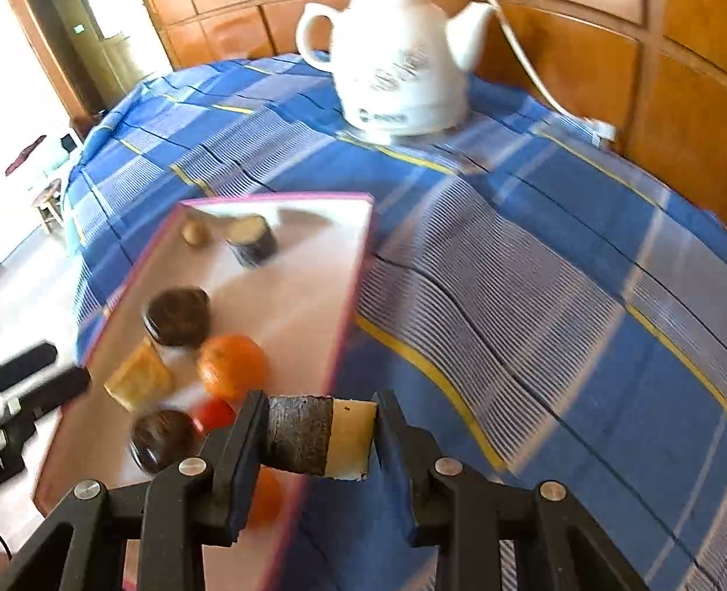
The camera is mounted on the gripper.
I'd like to know which is nearer the camera: the surface at (439, 265) or the surface at (93, 242). Answer: The surface at (439, 265)
Does the camera see the surface at (341, 300) at a greater distance than the surface at (65, 384)? Answer: Yes
What is the depth value of the surface at (140, 328)? In inches, please. A rough figure will do. Say it as you would aloud. Answer: Ten inches
is the surface at (572, 151) more distant from the lens than the tray @ (292, 251) Answer: Yes
Find the distance between the surface at (387, 293) and the camera. In inches, please. A rough figure will do. Say it as you would aloud. Answer: Nine inches
